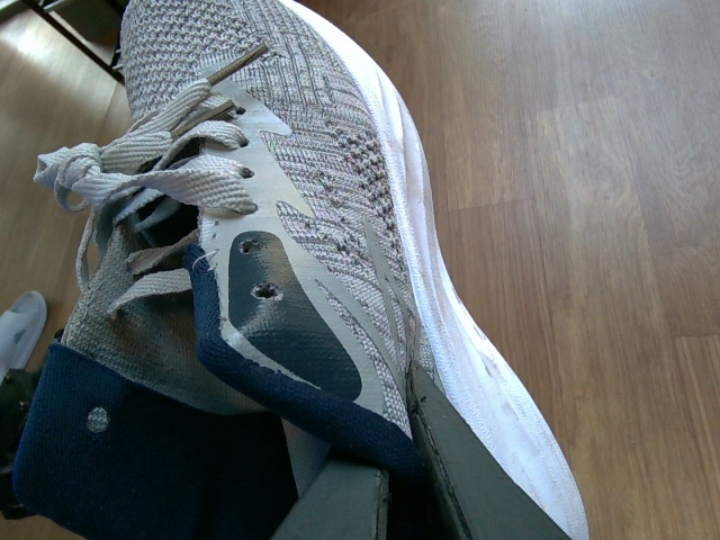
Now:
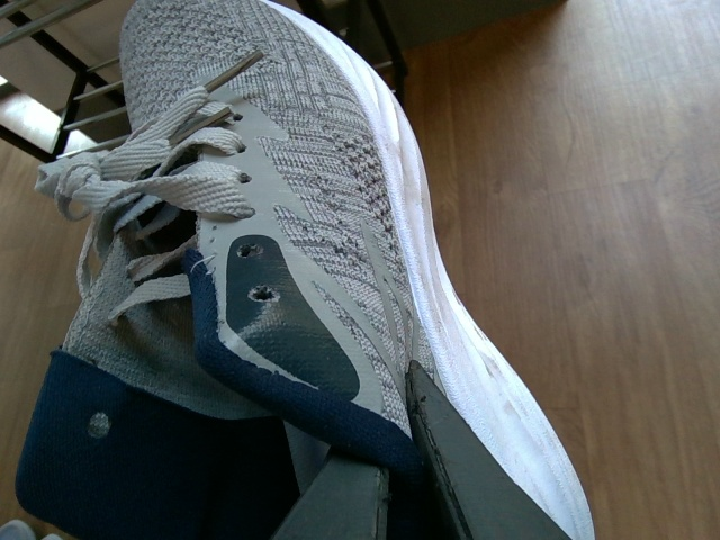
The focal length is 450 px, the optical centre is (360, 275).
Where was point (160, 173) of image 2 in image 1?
[161, 166]
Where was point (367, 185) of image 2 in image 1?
[369, 182]
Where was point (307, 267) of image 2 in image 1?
[310, 264]
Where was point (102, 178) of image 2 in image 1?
[103, 170]
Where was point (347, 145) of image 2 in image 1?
[350, 142]
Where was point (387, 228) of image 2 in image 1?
[389, 227]
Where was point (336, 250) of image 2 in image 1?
[339, 248]
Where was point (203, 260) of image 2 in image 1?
[204, 256]
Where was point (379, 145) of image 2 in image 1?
[382, 142]
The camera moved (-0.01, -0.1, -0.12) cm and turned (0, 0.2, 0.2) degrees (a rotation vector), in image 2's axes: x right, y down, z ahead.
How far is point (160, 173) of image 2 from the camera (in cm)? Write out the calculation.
Same point in image 1: (161, 166)
Lens distortion: small
Without the rotation = (161, 166) rotated by (0, -0.2, -0.2) degrees = (159, 167)
Parallax in y = 167 − 173 = -6 px, too small to triangulate
Depth ≈ 11.5 cm
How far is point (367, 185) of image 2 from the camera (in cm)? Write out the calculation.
Same point in image 1: (369, 182)
Lens distortion: small
Without the rotation = (369, 182) rotated by (0, -0.2, -0.2) degrees = (367, 182)
Parallax in y = 182 − 185 = -3 px, too small to triangulate
Depth ≈ 11.9 cm
